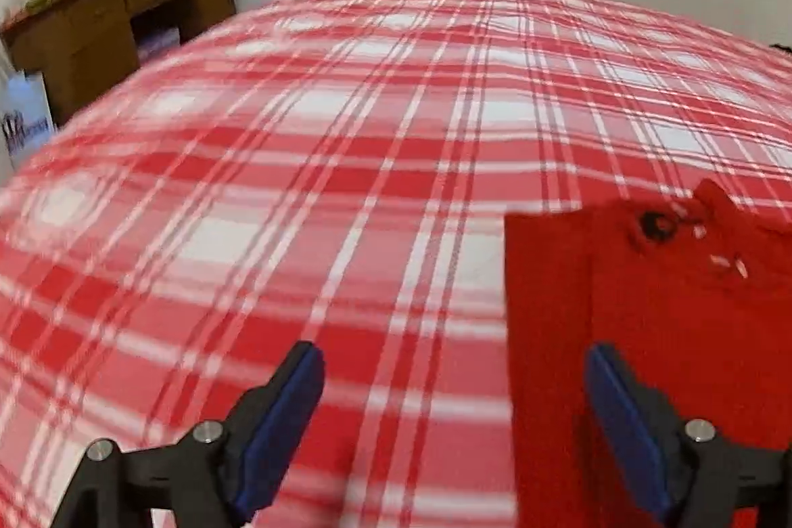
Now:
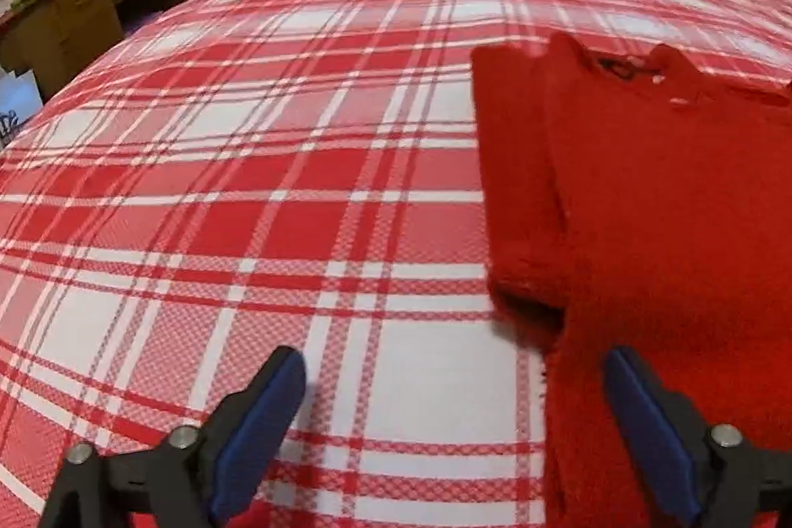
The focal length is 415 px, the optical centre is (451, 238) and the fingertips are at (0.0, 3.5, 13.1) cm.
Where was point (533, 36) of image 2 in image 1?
[569, 162]
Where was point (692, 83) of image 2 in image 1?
[733, 234]
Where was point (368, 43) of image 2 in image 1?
[388, 152]
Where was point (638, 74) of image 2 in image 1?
[680, 227]
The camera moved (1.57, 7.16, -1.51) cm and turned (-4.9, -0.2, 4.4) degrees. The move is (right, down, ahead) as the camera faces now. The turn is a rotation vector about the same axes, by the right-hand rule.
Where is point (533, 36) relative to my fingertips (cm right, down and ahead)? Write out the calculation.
In image 1: (569, 162)
Lens distortion: too large to triangulate
Depth by eye ~ 28.8 cm
Right of the camera ~ 6.3 cm
Down from the camera ~ -15.5 cm
From the fingertips = (right, down, depth) - fingertips = (6.3, -15.5, 28.8) - (0.0, 3.5, 13.1) = (6.3, -19.0, 15.7) cm
Between the fingers? no
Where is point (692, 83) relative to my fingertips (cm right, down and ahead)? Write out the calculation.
In image 1: (733, 234)
Lens distortion: too large to triangulate
Depth by eye ~ 24.1 cm
Right of the camera ~ 17.0 cm
Down from the camera ~ -10.9 cm
From the fingertips = (right, down, depth) - fingertips = (17.0, -10.9, 24.1) - (0.0, 3.5, 13.1) = (17.0, -14.4, 11.0) cm
Between the fingers? no
